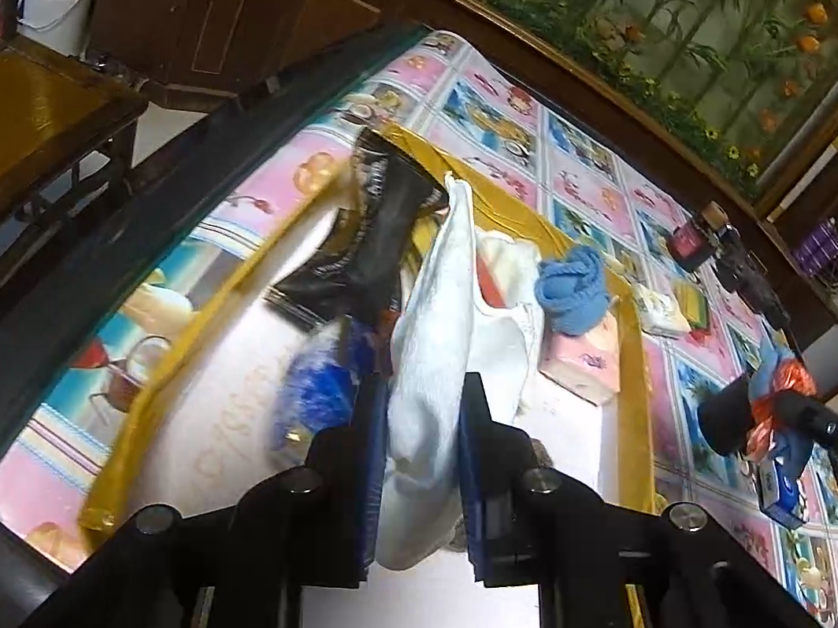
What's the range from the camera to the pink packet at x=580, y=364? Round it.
I'd estimate 0.29 m.
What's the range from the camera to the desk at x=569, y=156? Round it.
I'd estimate 0.63 m.
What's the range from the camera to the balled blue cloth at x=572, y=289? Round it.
I'd estimate 0.29 m.
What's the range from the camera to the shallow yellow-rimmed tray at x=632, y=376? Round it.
I'd estimate 0.30 m.
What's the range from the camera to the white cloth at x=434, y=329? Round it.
I'd estimate 0.13 m.
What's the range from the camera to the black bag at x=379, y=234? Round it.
I'd estimate 0.25 m.
